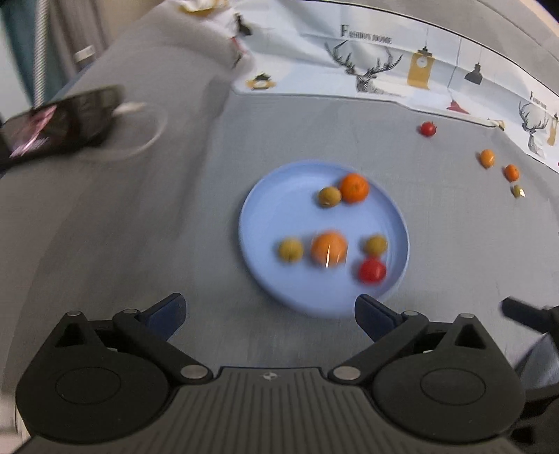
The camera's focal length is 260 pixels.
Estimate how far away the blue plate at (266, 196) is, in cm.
28.8
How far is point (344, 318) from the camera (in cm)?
25.3
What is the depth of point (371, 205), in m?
0.32
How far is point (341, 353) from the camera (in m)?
0.24
